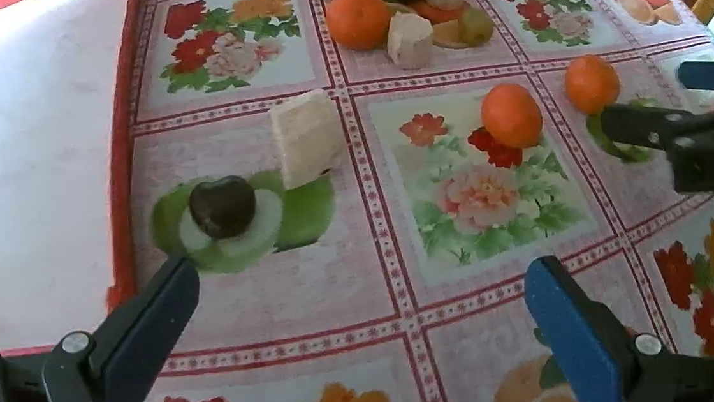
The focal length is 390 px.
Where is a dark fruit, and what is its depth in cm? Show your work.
Location: (224, 205)
Opposite edges: (217, 181), (230, 237)
Span in pixels = sqrt((230 - 217)**2 + (237 - 181)**2) = 57 px
Physical span ~ 2.4 cm
Distance from the camera = focal length * physical span / span in pixels = 390 * 2.4 / 57 = 16.4 cm
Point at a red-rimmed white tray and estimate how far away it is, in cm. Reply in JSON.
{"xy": [60, 259], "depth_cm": 14.2}
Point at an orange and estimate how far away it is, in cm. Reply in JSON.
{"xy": [510, 112], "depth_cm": 17.9}
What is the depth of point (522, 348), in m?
0.14
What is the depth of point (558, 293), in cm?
8.6
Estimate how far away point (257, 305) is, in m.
0.15
